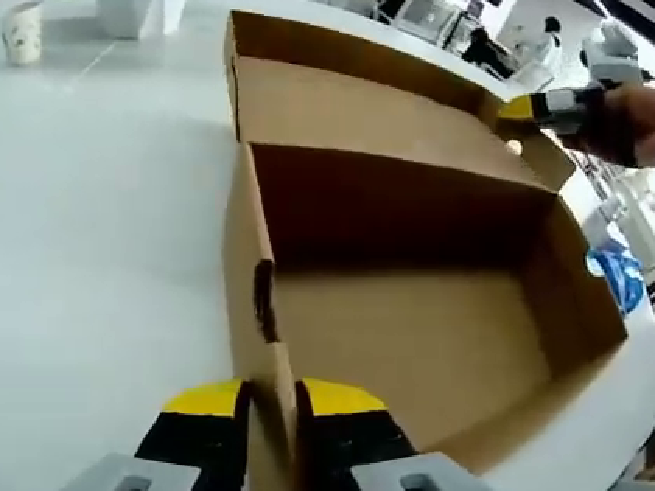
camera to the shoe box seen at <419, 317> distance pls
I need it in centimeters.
approx. 21.2 centimeters
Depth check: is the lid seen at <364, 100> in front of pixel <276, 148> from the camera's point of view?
no
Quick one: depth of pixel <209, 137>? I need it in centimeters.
approx. 26.6 centimeters
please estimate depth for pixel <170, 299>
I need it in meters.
approx. 0.175 meters
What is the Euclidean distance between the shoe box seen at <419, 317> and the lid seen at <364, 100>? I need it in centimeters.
approx. 16.8 centimeters
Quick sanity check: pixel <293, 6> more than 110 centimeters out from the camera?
no
